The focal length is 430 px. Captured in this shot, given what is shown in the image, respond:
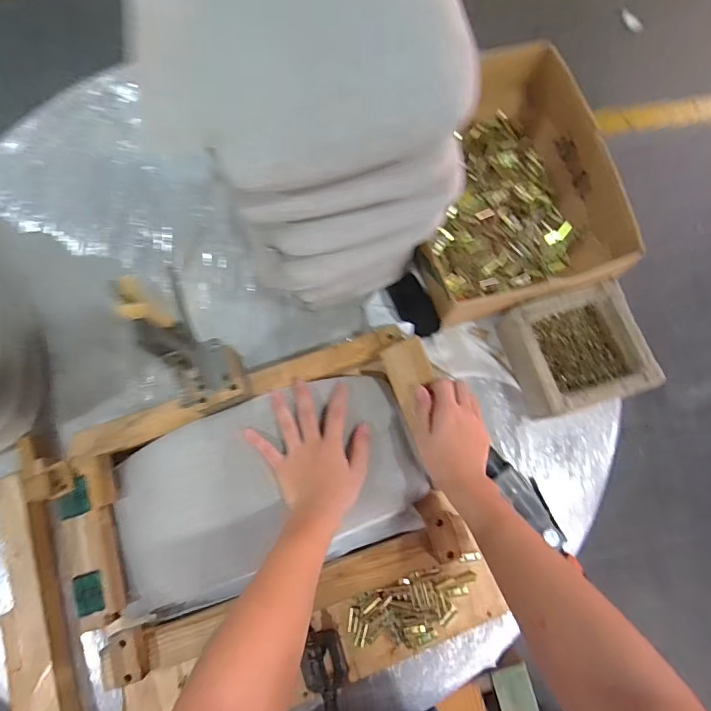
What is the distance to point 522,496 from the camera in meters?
0.594

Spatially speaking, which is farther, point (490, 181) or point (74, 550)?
point (490, 181)

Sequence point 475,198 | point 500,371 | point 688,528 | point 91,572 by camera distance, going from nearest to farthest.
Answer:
point 91,572, point 500,371, point 475,198, point 688,528

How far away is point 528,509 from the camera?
590 millimetres

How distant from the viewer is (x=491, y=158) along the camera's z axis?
0.764 metres

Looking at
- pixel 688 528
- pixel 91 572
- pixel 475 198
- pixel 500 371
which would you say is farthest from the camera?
pixel 688 528

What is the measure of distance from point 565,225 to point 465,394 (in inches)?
14.24

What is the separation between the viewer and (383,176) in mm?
340

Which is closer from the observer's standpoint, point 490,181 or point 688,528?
point 490,181

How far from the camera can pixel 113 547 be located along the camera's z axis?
1.805 ft

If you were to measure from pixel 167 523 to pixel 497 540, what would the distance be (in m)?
0.411

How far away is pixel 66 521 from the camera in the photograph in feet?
1.874

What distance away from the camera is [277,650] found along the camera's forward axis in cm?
34.1

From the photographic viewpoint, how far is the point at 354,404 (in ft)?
2.005

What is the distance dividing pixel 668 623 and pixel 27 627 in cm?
174.9

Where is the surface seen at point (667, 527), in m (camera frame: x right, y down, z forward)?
(1.033, 0.570, 1.430)

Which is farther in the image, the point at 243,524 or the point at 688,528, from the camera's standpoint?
the point at 688,528

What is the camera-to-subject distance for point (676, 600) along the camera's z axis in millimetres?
1404

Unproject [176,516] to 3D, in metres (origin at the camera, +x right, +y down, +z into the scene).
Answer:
(-0.233, 0.210, 0.564)

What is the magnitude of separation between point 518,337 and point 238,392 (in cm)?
39.7

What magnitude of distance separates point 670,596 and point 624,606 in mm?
146

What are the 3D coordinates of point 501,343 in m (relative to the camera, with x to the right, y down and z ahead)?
(0.231, -0.018, 0.680)

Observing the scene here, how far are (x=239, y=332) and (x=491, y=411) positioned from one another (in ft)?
1.365
